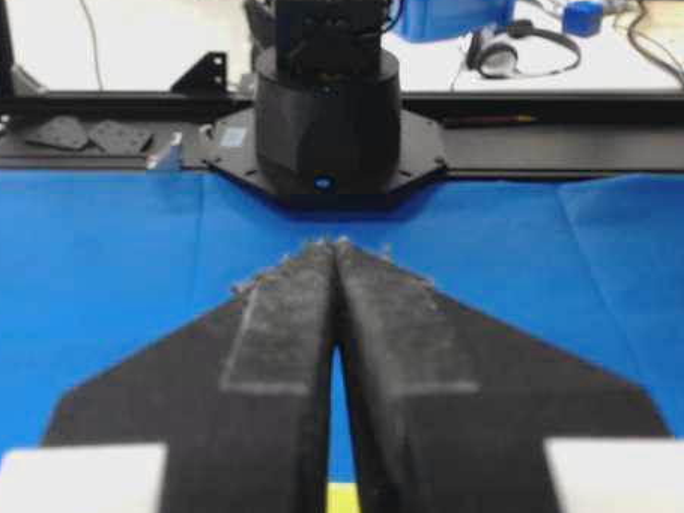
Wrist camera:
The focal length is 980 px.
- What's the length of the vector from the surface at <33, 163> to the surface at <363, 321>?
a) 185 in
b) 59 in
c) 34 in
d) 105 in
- c)
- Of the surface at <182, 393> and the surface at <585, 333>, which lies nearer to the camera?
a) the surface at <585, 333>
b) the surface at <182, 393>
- b)
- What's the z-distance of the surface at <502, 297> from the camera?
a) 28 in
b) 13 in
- a)
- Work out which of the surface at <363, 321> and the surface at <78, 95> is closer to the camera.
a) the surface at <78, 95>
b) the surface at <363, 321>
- b)
